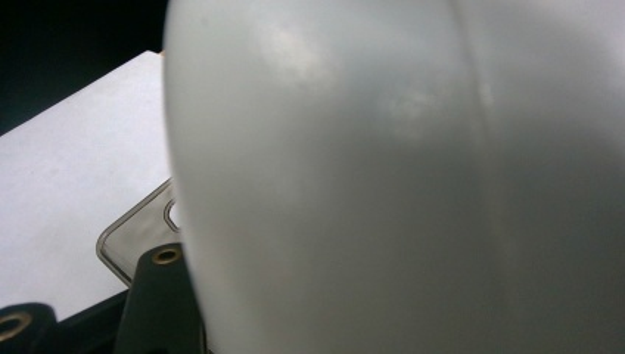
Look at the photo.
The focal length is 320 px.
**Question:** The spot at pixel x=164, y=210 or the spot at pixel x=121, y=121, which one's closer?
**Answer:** The spot at pixel x=164, y=210.

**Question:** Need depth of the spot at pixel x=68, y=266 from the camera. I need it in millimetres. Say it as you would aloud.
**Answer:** Two hundred thirty millimetres.

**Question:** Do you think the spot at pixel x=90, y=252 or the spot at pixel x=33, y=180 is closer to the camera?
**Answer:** The spot at pixel x=90, y=252.

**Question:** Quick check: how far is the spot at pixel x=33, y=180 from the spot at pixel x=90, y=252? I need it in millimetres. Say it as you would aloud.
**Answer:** One hundred six millimetres.

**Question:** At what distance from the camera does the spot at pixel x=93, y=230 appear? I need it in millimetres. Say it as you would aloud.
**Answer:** Two hundred forty-eight millimetres.

